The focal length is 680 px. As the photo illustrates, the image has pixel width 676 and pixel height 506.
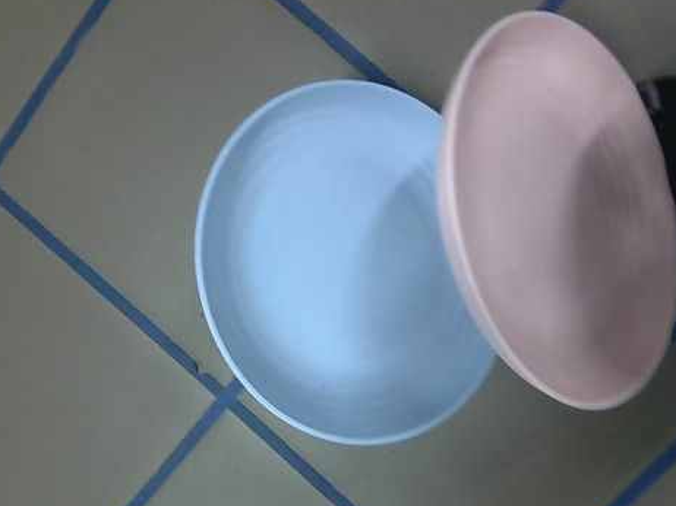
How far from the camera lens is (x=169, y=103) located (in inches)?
17.74

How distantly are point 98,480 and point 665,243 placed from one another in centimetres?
40.4

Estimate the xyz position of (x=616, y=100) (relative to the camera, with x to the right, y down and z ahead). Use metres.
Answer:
(0.149, -0.082, 0.365)

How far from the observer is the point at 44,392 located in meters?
0.48

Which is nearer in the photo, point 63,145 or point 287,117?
point 287,117

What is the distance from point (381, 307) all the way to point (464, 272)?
0.14 meters

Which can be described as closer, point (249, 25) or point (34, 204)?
point (249, 25)

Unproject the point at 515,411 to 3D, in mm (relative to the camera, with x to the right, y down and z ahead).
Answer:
(114, 102, 428)

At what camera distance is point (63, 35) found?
0.46 metres

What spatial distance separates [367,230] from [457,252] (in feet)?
0.47

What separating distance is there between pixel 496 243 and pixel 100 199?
27.4cm

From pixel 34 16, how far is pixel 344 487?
0.38m

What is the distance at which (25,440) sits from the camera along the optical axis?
1.593ft

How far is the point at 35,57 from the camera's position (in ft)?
1.53

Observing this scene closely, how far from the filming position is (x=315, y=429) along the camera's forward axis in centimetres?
39.5

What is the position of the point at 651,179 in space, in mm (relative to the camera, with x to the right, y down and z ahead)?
(173, -41, 373)

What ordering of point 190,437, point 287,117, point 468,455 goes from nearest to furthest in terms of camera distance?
1. point 287,117
2. point 468,455
3. point 190,437

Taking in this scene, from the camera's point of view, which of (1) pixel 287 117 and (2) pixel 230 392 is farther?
(2) pixel 230 392

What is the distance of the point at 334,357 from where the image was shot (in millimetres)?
421

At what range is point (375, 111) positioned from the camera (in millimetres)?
403

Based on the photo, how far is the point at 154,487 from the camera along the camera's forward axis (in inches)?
18.64

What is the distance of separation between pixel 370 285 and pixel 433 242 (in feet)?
0.15

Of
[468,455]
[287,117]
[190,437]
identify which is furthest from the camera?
[190,437]
